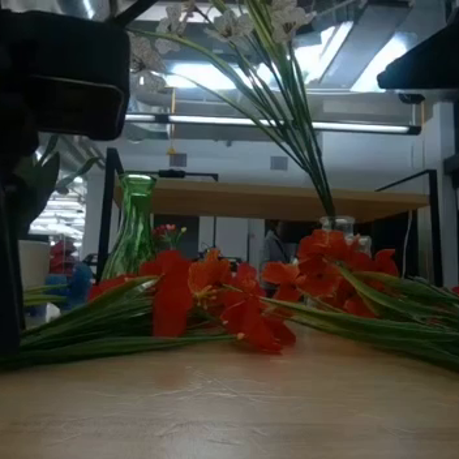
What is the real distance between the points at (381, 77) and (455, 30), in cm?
5.8
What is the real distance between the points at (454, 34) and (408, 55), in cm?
2.6
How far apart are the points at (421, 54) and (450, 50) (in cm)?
1.6
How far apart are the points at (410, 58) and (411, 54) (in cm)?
0.2
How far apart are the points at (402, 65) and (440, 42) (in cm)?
2.3
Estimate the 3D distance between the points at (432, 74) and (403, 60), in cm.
2.0
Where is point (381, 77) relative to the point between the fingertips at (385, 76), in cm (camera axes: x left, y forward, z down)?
-0.3, 1.4, -0.4
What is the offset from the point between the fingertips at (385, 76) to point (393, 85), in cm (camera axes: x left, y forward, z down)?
-1.1, 1.3, 0.2
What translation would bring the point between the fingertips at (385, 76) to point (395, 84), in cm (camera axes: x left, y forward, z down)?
-1.3, 1.2, 0.1
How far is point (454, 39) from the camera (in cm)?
25.6
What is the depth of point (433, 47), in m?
0.261
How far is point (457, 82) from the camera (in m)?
0.301
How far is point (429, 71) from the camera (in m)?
0.265
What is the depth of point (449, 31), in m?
0.255
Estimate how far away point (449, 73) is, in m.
0.261
